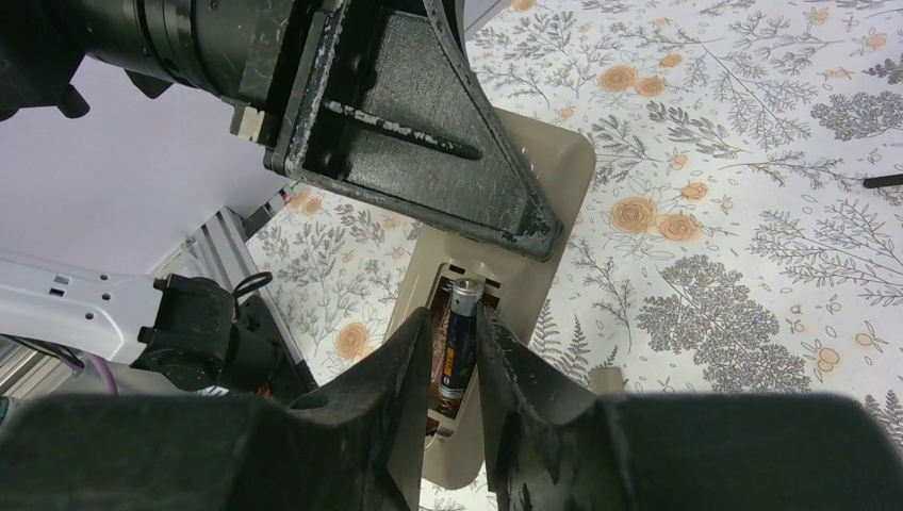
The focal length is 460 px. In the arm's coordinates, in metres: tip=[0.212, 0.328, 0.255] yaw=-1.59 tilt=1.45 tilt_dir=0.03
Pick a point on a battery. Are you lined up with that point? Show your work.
Battery: at (459, 362)
Going straight down, the gripper lands at: (455, 318)
Gap right in the image ~ -0.003 m
Gap up in the image ~ -0.011 m
Image right, in the arm's axes = (cos(yaw), sin(yaw)) = (cos(-1.59), sin(-1.59)) = (-0.019, -1.000)
Image up, in the arm's axes = (-sin(yaw), cos(yaw)) = (1.000, -0.019)
Move = gap right * image right + gap up * image up = -0.003 * (-0.019, -1.000) + (-0.011) * (1.000, -0.019) = (-0.011, 0.003) m
Goal = tip + move = (0.212, 0.328) + (-0.011, 0.003) = (0.201, 0.331) m
Length of the move = sqrt((-0.011)**2 + 0.003**2) = 0.011 m
Lined up (within 0.02 m)? 0.011 < 0.02, so yes
